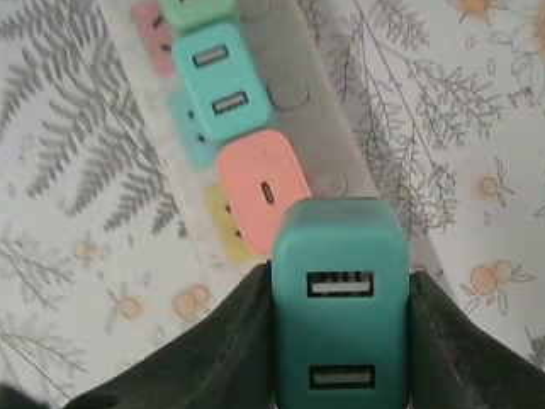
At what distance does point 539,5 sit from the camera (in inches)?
12.10

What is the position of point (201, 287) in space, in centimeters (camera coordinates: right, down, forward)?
(-3.1, 3.7, 30.2)

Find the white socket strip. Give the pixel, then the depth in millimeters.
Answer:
(316, 124), 276 millimeters

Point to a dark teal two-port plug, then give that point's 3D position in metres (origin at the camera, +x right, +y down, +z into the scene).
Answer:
(340,333), at (0.013, 0.024, 0.124)

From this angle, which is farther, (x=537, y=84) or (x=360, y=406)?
(x=537, y=84)

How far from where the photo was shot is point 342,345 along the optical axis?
124mm

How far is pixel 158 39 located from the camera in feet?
0.934

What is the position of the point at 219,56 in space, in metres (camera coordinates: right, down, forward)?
(-0.018, -0.051, 0.236)

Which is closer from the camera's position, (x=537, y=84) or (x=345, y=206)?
(x=345, y=206)

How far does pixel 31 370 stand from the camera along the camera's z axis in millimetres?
303

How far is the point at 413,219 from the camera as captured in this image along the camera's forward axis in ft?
0.983

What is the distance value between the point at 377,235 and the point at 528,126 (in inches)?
8.24

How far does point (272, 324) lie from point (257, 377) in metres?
0.020

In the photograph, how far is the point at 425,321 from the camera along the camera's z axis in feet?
0.355

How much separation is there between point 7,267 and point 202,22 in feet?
0.484

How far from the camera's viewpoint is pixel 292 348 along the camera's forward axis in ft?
0.409

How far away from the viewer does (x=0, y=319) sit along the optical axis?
30.6cm

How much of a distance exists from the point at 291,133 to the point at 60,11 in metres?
0.130

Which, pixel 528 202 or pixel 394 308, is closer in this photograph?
pixel 394 308
